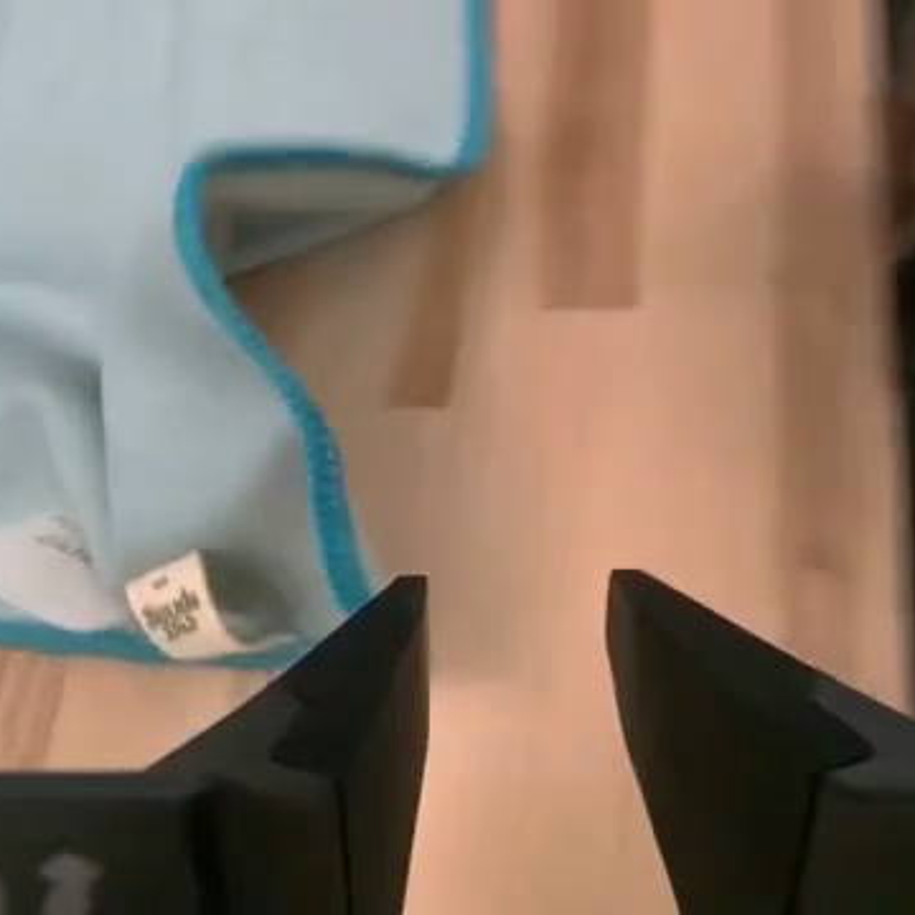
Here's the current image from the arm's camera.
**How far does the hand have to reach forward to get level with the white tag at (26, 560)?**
About 93 mm.

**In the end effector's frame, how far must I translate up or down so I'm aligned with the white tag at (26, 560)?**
Down 39 mm.

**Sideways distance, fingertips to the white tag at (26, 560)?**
Left 116 mm.

